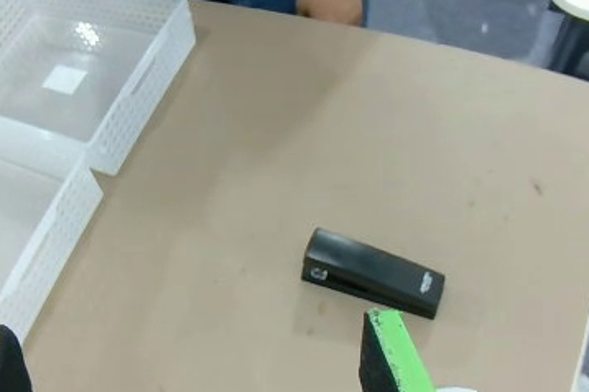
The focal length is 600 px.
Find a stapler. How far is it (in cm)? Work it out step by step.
Location: (371, 272)
Endpoints: (304, 252), (440, 297)
Size in pixels = √((440 − 304)² + (297 − 252)²) = 143 px
Real size ≈ 11.3 cm
Distance from the camera = focal length × real size ÷ size in pixels = 600 × 11.3 ÷ 143 = 47.4 cm
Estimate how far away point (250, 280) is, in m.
0.518
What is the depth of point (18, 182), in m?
0.620
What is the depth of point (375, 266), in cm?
45.6
